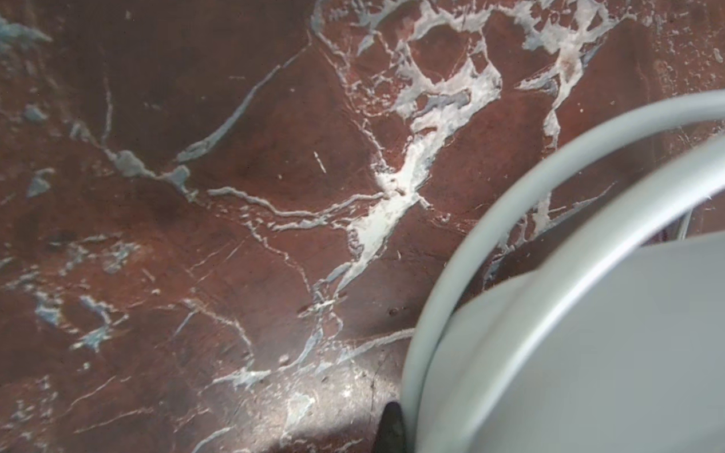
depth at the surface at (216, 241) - 14.8 cm
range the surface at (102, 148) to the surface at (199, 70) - 3.8 cm
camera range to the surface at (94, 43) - 12.8 cm
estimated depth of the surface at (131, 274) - 14.4 cm
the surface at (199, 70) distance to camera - 13.6 cm
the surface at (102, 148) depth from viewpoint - 13.4 cm
